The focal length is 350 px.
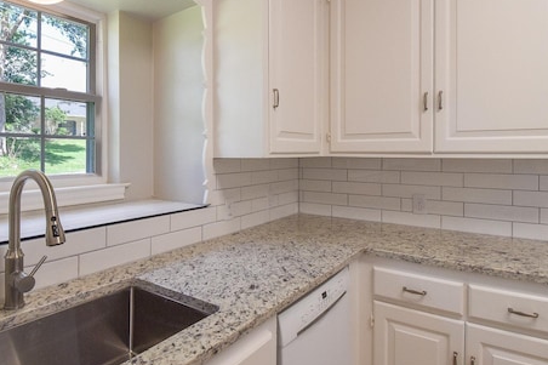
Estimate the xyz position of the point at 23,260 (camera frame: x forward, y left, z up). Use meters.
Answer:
(0.89, 0.67, -0.21)

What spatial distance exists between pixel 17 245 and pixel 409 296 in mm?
1409

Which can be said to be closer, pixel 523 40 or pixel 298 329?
pixel 298 329

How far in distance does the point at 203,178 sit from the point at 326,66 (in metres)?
0.89

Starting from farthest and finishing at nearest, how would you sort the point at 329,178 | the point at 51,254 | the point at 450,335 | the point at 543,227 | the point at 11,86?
the point at 329,178 → the point at 543,227 → the point at 450,335 → the point at 11,86 → the point at 51,254

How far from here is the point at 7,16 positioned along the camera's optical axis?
124cm

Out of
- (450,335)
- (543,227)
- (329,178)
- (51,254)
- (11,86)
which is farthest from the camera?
(329,178)

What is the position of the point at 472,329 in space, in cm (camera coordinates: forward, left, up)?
(146, -72, -53)

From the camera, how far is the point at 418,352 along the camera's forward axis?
1554mm

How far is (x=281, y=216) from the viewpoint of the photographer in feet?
7.23

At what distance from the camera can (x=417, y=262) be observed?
59.8 inches

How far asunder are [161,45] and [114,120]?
45 cm

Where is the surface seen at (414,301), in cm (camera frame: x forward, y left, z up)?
(154, -55, -47)

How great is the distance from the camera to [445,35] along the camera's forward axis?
1.60 m

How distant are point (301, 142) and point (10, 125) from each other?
124 centimetres

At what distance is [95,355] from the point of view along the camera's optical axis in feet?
3.40

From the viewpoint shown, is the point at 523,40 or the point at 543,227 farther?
the point at 543,227

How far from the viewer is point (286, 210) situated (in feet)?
7.41

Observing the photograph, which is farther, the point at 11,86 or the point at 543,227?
the point at 543,227

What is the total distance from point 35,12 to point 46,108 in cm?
40

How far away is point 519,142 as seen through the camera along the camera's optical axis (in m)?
1.54

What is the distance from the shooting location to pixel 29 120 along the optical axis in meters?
1.33

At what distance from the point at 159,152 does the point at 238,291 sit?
938mm
